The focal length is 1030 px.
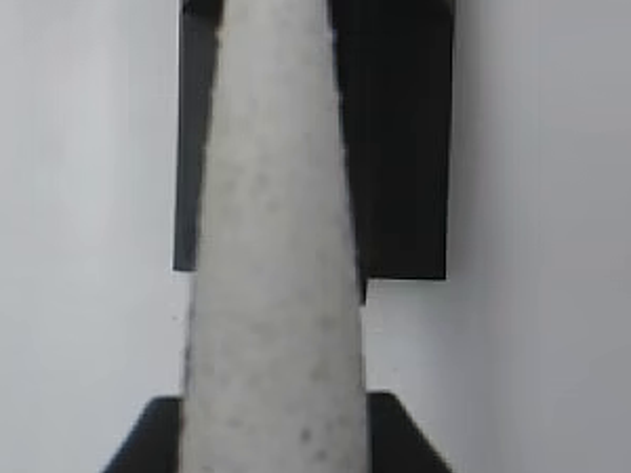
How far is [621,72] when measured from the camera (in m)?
0.30

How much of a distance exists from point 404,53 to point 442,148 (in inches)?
1.13

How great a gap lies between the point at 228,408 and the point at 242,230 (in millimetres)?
19

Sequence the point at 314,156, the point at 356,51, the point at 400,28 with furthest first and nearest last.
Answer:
the point at 400,28
the point at 356,51
the point at 314,156

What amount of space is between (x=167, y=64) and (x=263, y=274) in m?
0.21

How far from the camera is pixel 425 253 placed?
29.5cm

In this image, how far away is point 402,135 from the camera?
294mm

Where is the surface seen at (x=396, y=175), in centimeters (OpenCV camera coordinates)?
(2.3, -1.7, 29.4)

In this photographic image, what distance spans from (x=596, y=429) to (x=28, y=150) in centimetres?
18.3

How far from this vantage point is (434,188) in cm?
29.4

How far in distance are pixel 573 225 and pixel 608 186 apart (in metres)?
0.01

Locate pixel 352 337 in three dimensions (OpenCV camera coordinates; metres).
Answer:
(0.004, 0.010, 0.103)

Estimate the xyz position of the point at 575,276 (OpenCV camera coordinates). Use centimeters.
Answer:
(7.5, 1.2, 30.0)

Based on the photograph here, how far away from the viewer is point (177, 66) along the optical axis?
0.30m

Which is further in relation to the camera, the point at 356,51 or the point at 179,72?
the point at 179,72

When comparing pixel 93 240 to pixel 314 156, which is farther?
pixel 93 240

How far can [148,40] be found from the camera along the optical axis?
0.974 ft

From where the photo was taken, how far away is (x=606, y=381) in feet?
0.98

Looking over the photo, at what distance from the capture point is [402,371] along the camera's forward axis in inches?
11.78

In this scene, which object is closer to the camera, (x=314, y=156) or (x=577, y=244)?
(x=314, y=156)

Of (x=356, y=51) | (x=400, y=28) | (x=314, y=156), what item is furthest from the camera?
(x=400, y=28)

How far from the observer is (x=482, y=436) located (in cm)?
30.0

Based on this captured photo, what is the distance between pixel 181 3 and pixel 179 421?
0.665 feet
